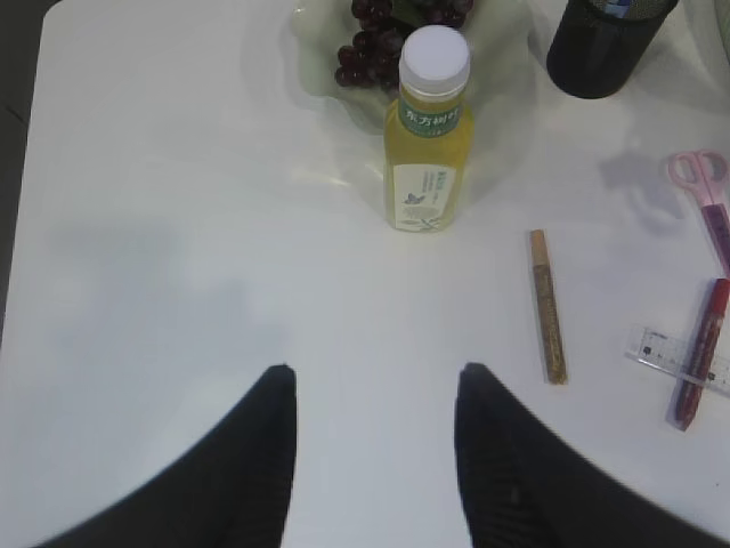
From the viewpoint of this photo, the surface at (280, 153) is 53 centimetres away.
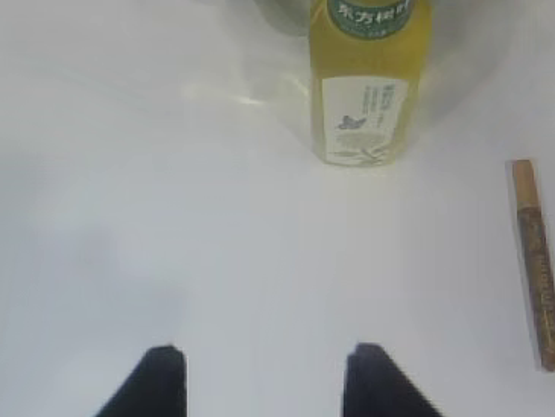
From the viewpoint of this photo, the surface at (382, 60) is 37 centimetres away.
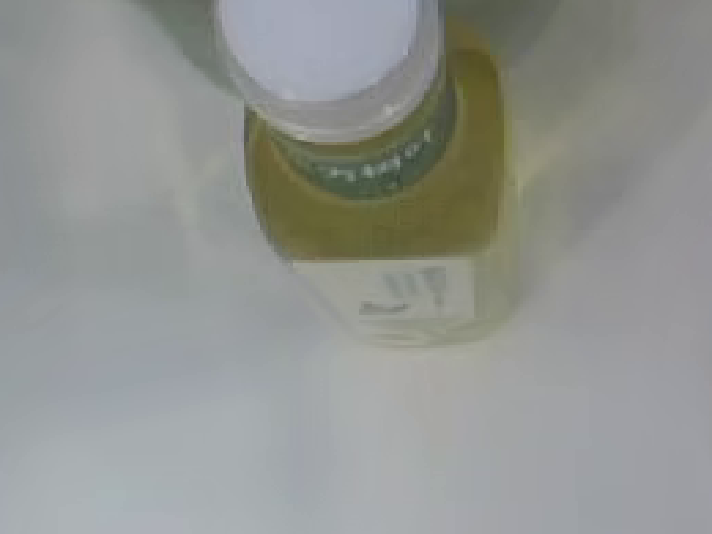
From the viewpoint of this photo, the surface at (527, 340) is 43 centimetres away.
